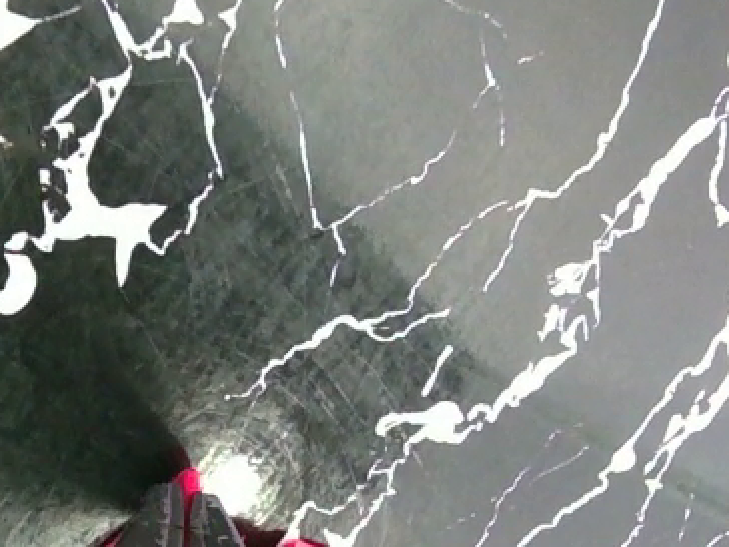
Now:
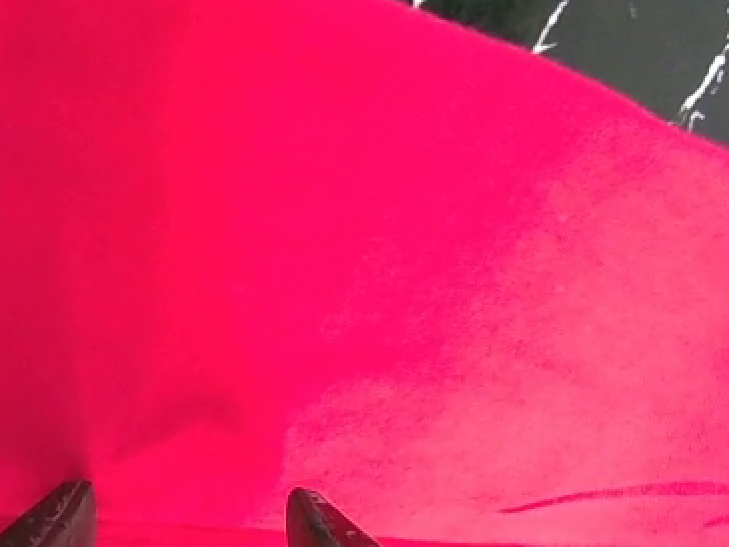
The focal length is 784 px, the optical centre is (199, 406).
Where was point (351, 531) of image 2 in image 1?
on the gripper
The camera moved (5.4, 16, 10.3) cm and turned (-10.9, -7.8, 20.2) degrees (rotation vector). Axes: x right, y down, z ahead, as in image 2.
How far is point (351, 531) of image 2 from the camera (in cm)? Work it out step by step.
Match in image 1: it moves with the camera, so can't triangulate
Estimated depth: about 11.7 cm
